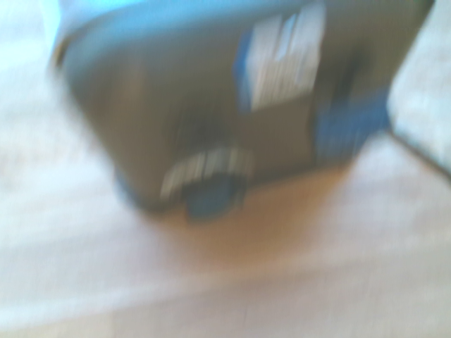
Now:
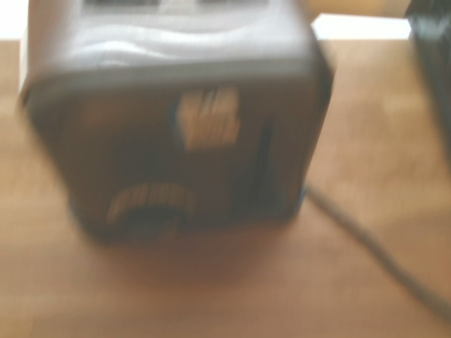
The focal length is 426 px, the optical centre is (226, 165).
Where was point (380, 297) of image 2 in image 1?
out of view
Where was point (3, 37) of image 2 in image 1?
out of view
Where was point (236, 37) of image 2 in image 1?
out of view
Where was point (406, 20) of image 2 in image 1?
out of view
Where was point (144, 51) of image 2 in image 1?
out of view
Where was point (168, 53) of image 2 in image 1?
out of view
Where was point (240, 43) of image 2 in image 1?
out of view
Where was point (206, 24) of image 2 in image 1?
out of view
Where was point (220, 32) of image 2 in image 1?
out of view
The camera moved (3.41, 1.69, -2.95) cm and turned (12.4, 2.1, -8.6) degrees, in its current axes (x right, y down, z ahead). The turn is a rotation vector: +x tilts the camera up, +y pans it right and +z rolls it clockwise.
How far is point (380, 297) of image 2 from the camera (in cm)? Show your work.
In image 1: out of view, so can't triangulate
Depth by eye ~ 31.9 cm
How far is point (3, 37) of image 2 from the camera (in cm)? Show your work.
In image 1: out of view, so can't triangulate
Depth by eye ~ 40.4 cm
